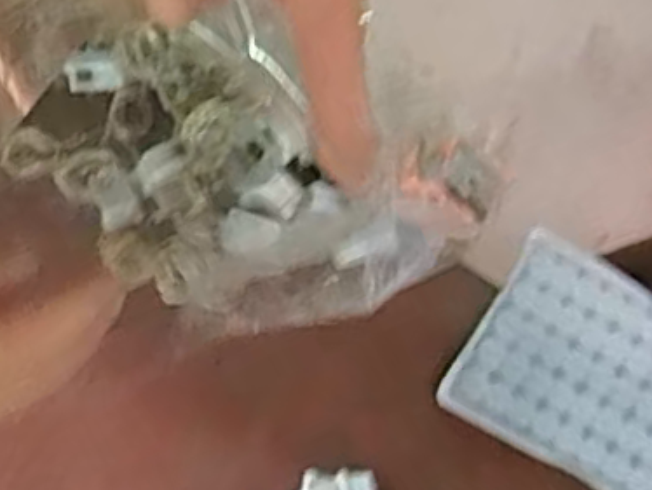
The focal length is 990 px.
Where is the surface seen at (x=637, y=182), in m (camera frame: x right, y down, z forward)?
(0.389, -0.079, 1.309)

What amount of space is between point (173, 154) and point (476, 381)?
16.8 centimetres

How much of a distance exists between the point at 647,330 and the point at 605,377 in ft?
0.101

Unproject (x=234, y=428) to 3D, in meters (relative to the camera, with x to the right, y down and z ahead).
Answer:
(-0.041, 0.081, 0.439)

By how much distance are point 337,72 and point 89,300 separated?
10.8 cm

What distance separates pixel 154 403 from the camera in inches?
17.03

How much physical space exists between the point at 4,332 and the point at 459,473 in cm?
23.4

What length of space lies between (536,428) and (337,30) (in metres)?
0.261

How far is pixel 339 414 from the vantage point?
1.477 feet

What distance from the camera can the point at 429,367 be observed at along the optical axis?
18.09 inches

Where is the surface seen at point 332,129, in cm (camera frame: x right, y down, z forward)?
(0.1, -3.0, 26.0)

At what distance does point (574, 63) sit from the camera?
54.06 inches

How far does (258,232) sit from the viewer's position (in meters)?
0.422

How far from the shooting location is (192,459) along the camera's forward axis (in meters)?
0.430

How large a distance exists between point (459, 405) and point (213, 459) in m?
0.111

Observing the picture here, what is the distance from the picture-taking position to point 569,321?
1.521ft

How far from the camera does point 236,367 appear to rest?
0.450 metres

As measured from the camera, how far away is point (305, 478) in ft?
1.361
